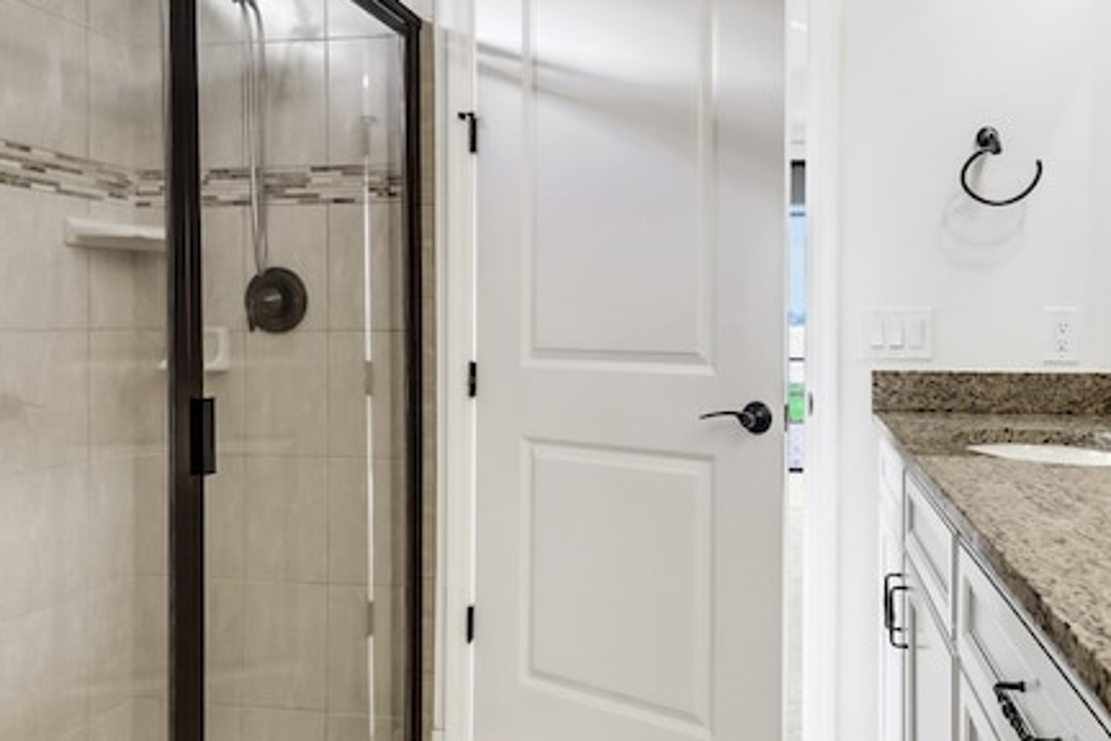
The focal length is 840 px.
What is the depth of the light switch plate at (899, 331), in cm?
202.3
